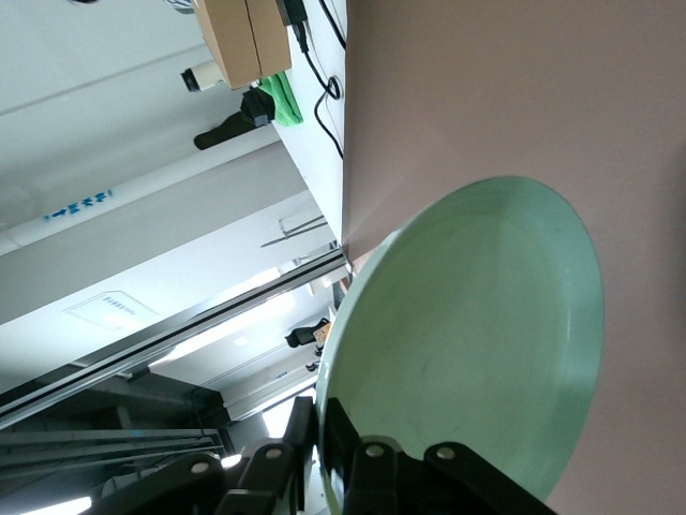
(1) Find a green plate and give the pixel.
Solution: (471, 343)
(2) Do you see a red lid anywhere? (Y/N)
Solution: N
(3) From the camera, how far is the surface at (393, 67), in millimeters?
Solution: It's about 443 mm away.
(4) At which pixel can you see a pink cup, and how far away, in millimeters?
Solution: No pink cup in view, so I can't say.
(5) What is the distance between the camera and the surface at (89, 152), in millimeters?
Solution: It's 2120 mm away.
